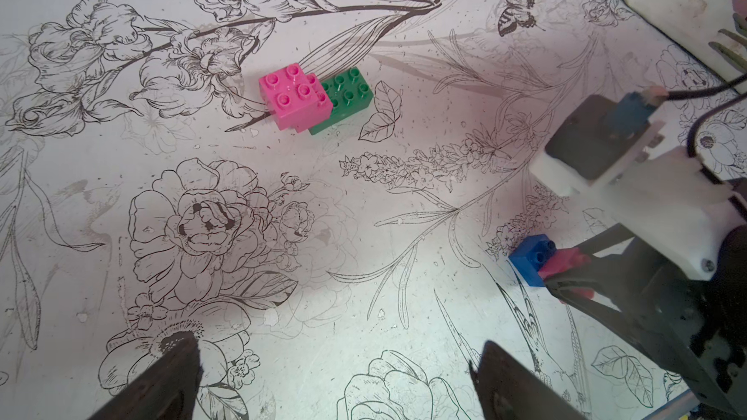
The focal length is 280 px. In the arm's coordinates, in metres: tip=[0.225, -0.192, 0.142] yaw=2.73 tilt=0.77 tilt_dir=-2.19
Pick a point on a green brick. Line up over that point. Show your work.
Green brick: at (348, 90)
Going straight down, the gripper lands at: (307, 315)
Error right in the image ≈ 0.029 m
Error up in the image ≈ 0.174 m
Image right, in the arm's axes = (cos(yaw), sin(yaw)) = (cos(2.73), sin(2.73)) = (-0.916, 0.400)
Image up, in the arm's axes = (-sin(yaw), cos(yaw)) = (-0.400, -0.916)
Move = error right × image right + error up × image up = 0.029 × (-0.916, 0.400) + 0.174 × (-0.400, -0.916) = (-0.096, -0.148) m
Target = tip + move = (0.225, -0.192) + (-0.096, -0.148) = (0.129, -0.340) m
Distance to move = √((-0.096)² + (-0.148)²) = 0.176 m
Lined up before the move (within 0.02 m)? 0.176 ≥ 0.02, so no
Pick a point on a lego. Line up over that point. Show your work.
Lego: at (535, 250)
Going straight down, the gripper lands at: (307, 315)
Error right in the image ≈ 0.194 m
Error up in the image ≈ 0.048 m
Image right, in the arm's axes = (cos(yaw), sin(yaw)) = (cos(2.73), sin(2.73)) = (-0.916, 0.400)
Image up, in the arm's axes = (-sin(yaw), cos(yaw)) = (-0.400, -0.916)
Move = error right × image right + error up × image up = 0.194 × (-0.916, 0.400) + 0.048 × (-0.400, -0.916) = (-0.197, 0.034) m
Target = tip + move = (0.225, -0.192) + (-0.197, 0.034) = (0.028, -0.158) m
Distance to move = √((-0.197)² + 0.034²) = 0.200 m
Lined up before the move (within 0.02 m)? 0.200 ≥ 0.02, so no
